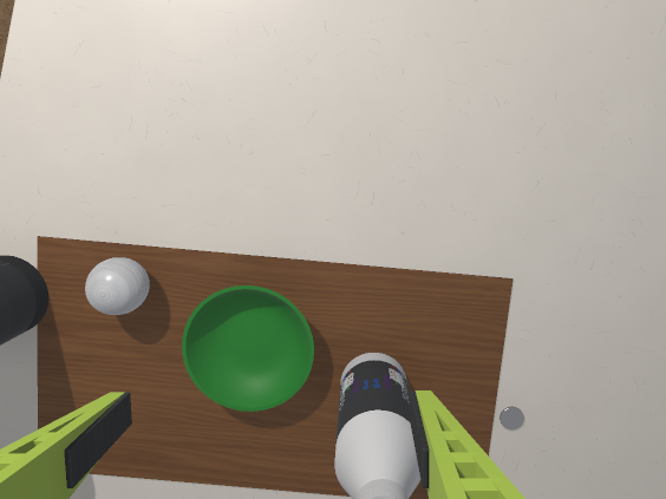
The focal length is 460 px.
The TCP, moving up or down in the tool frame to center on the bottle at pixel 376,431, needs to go 103 mm down.
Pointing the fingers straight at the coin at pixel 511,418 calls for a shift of 152 mm right and 156 mm down.
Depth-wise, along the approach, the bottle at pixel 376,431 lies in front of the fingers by 165 mm.
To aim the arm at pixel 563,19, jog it 179 mm right and 175 mm up.
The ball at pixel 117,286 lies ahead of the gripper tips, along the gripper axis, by 227 mm.
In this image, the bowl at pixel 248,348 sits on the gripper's left.
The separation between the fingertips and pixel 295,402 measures 312 mm.
